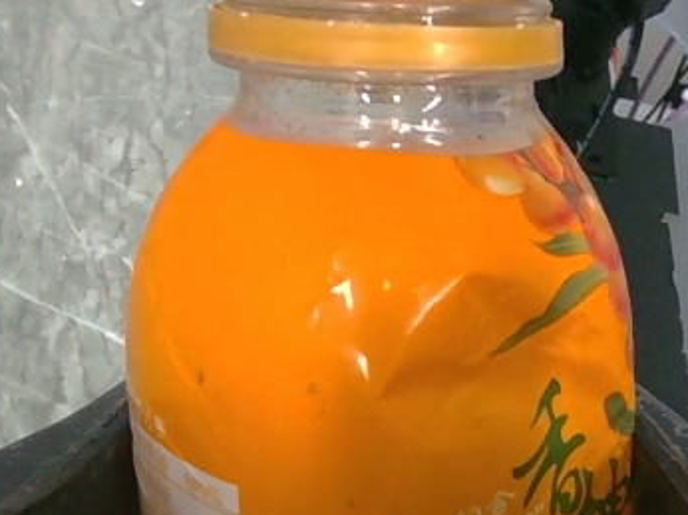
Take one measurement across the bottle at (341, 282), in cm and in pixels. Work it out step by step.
True span ≈ 5.6 cm
Opposite edges: (132, 282), (625, 282)
Span in the image = 625 - 132 = 493 px
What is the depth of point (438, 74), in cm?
8.3
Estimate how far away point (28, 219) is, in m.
0.429
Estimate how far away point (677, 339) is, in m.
0.502
